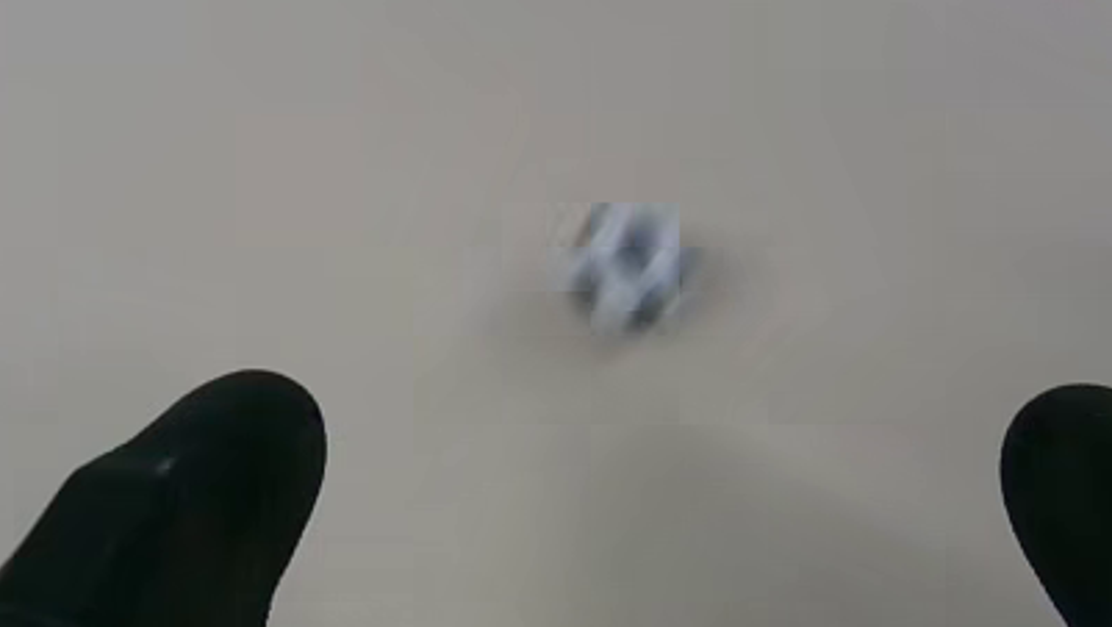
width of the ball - 0.8 in
